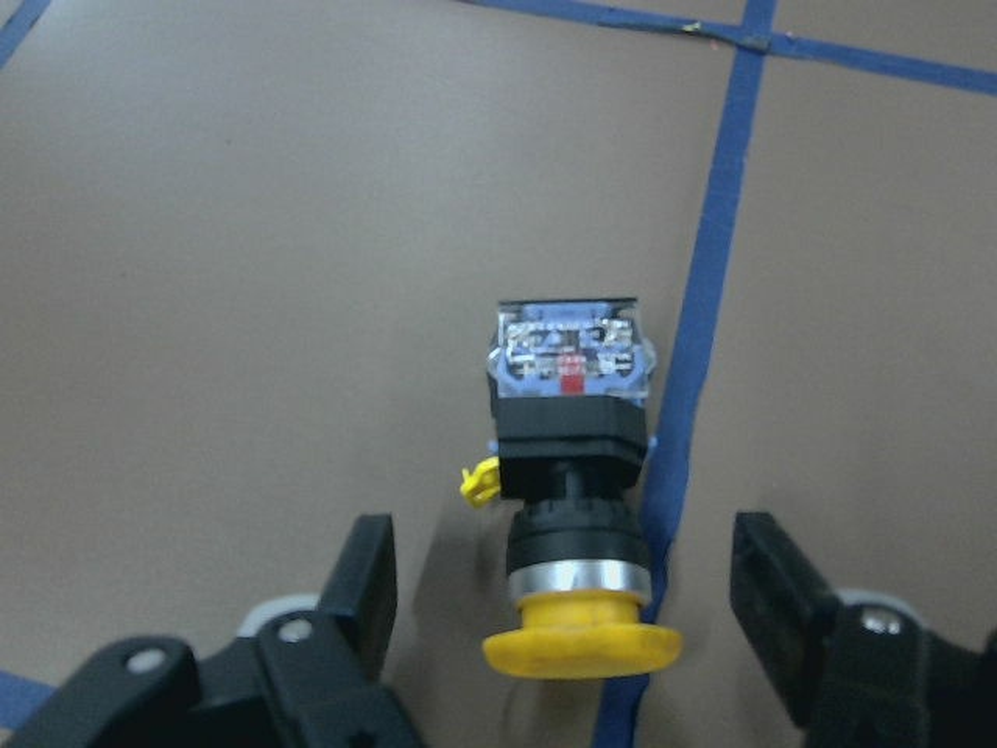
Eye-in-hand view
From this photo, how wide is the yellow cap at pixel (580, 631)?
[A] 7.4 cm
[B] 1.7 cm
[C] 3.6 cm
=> B
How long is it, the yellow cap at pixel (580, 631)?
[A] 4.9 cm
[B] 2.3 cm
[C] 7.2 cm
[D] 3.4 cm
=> D
